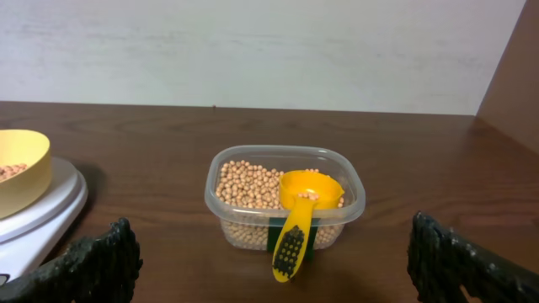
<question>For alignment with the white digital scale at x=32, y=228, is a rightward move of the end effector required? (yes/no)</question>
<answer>No</answer>
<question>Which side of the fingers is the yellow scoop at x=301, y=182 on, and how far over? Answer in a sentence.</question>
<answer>Lining my fingers up with the yellow scoop at x=301, y=182 takes a sideways move of 1.5 inches right.</answer>
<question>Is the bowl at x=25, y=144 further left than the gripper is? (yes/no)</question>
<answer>Yes</answer>
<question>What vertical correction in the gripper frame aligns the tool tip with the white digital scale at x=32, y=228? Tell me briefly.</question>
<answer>The gripper should go 4.3 inches down.</answer>
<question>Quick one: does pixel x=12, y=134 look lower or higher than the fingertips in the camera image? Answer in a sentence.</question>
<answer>In the camera image, pixel x=12, y=134 appears higher than the fingertips.</answer>
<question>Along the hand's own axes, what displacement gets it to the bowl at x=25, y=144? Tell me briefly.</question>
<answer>Move 10.9 inches left, 2.0 inches down and 8.2 inches forward.</answer>
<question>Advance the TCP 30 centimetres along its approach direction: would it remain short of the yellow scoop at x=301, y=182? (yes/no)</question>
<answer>No</answer>
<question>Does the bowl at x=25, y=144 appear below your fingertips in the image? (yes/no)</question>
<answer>No.</answer>
